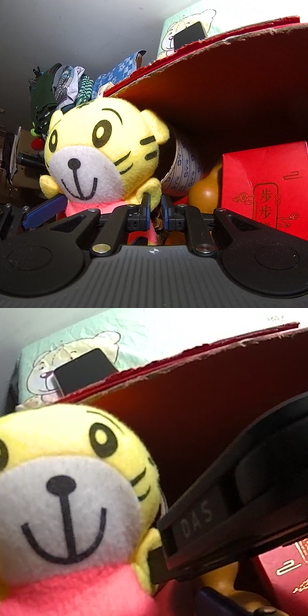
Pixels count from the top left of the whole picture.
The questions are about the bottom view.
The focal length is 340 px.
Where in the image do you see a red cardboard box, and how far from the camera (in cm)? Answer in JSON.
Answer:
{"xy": [237, 404], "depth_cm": 22.6}

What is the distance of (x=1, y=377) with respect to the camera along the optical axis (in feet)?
1.876

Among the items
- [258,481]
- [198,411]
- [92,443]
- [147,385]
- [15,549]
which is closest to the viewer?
[258,481]

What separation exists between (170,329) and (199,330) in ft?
0.143

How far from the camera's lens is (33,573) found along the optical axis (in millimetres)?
127

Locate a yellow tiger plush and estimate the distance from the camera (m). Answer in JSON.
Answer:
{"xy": [62, 532], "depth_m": 0.132}

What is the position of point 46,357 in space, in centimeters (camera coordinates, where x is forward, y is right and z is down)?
(49.3, -16.1, -16.6)

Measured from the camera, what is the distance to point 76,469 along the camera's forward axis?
0.466 feet

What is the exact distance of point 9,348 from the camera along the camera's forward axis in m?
0.539

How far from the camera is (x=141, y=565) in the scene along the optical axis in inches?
6.12

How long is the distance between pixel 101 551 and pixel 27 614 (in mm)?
42

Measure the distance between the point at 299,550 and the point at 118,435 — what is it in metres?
0.130

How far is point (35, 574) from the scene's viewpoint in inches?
5.00

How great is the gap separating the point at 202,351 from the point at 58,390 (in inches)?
10.85

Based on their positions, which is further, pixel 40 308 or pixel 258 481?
pixel 40 308

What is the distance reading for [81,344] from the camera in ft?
1.593

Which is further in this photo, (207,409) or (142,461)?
(207,409)

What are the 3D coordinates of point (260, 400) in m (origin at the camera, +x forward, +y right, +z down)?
(0.228, 0.076, -0.044)

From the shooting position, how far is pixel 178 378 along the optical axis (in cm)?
20.0

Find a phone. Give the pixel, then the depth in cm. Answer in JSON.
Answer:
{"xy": [84, 371], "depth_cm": 42.0}
